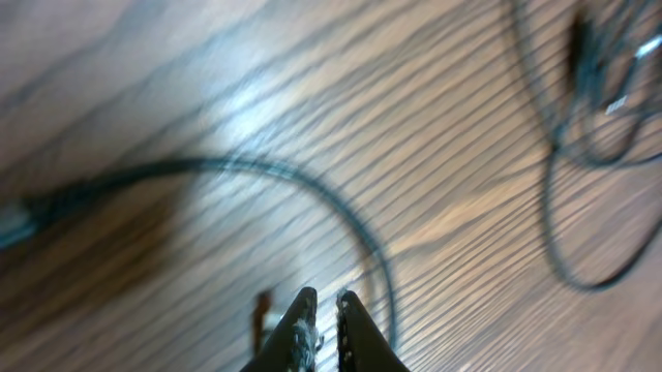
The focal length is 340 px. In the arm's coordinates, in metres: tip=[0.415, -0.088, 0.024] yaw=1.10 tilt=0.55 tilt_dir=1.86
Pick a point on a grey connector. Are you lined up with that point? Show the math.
Grey connector: at (17, 221)
Spot straight below the gripper: (292, 268)
Gap right in the image ≈ -0.078 m
Gap up in the image ≈ 0.023 m
Image right, in the arm's axes = (cos(yaw), sin(yaw)) = (cos(1.10), sin(1.10)) = (0.454, 0.891)
Image up, in the arm's axes = (-sin(yaw), cos(yaw)) = (-0.891, 0.454)
Move = gap right × image right + gap up × image up = -0.078 × (0.454, 0.891) + 0.023 × (-0.891, 0.454) = (-0.056, -0.059) m
New position = tip + move = (0.415, -0.088) + (-0.056, -0.059) = (0.359, -0.147) m
Distance to move = √((-0.056)² + (-0.059)²) = 0.081 m
Lined up (within 0.02 m)? 0.081 ≥ 0.02, so no
